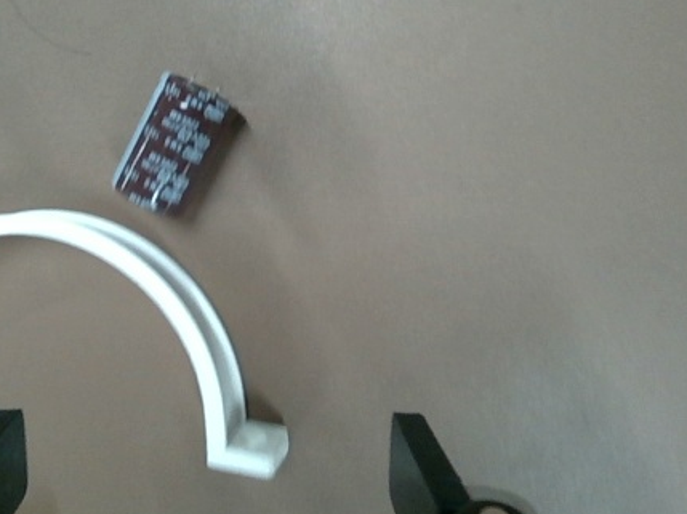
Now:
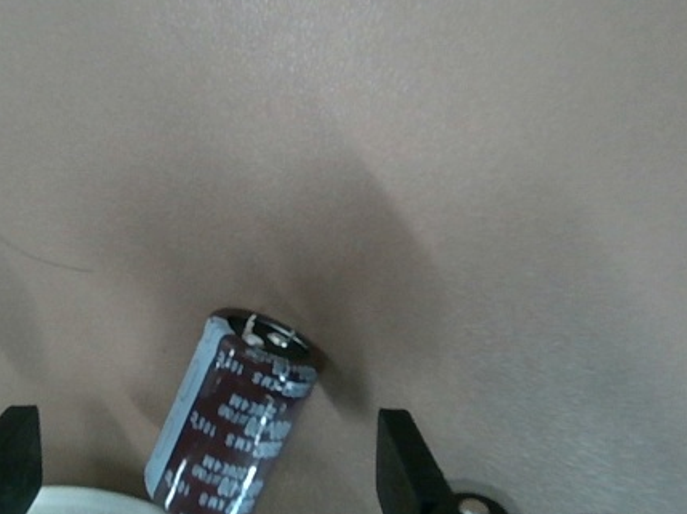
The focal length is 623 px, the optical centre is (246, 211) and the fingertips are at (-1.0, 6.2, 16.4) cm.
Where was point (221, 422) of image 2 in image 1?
[163, 129]
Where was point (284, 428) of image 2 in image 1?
[204, 141]
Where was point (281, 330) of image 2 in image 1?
[214, 89]
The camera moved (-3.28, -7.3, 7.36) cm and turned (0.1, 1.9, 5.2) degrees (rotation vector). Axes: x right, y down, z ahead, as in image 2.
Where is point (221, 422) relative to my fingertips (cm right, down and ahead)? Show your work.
Same point in image 1: (163, 129)
Lens distortion: small
Corrected for the turn = (163, 129) rotated by (-0.1, -1.9, -5.2) degrees = (135, 139)
Parallax in y = 139 − 422 = -283 px
Pixels from centre = 139 − 211 = -72 px
Depth = (focal length × move down − pixels from centre × move ahead) / parallax = (623 × (-7.3) − (-72) × 7.36) / (-283) = (-4547.9 − (-529.92)) / (-283) = -4017.98 / (-283) = 14.2 cm
Right of the camera = (x − centre x) × depth / focal length = (221 − 246) × 14.2 / 623 = -0.6 cm
Down from the camera = (y − centre y) × depth / focal length = (422 − 211) × 14.2 / 623 = 4.8 cm
Offset = (right, down, depth) − fingertips = (-0.6, 4.8, 14.2) − (-1.0, 6.2, 16.4) = (0.4, -1.4, -2.2) cm
Between the fingers? maybe
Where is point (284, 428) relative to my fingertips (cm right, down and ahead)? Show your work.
Same point in image 1: (204, 141)
Lens distortion: small
Corrected for the turn = (204, 141) rotated by (-0.1, -1.9, -5.2) degrees = (177, 147)
Parallax in y = 147 − 428 = -281 px
Pixels from centre = 147 − 211 = -64 px
Depth = (focal length × move down − pixels from centre × move ahead) / parallax = (623 × (-7.3) − (-64) × 7.36) / (-281) = (-4547.9 − (-471.04)) / (-281) = -4076.86 / (-281) = 14.5 cm
Right of the camera = (x − centre x) × depth / focal length = (284 − 246) × 14.5 / 623 = 0.9 cm
Down from the camera = (y − centre y) × depth / focal length = (428 − 211) × 14.5 / 623 = 5.1 cm
Offset = (right, down, depth) − fingertips = (0.9, 5.1, 14.5) − (-1.0, 6.2, 16.4) = (1.9, -1.1, -1.9) cm
Between the fingers? maybe
